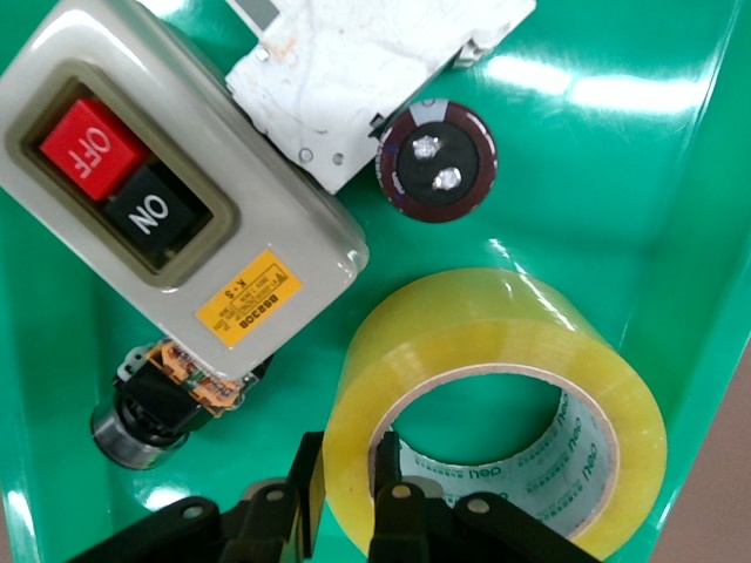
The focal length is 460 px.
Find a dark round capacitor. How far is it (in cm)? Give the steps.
Position in the image: (437, 161)
Edge pixels: (394, 206), (480, 120)
Apparent size = √((480 - 394)² + (206 - 120)²) = 122 px
True size ≈ 2.9 cm
Depth = focal length · true size / apparent size = 460 · 2.9 / 122 = 10.9 cm
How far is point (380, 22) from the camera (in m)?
0.117
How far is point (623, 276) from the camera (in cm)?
17.1
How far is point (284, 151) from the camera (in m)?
0.128
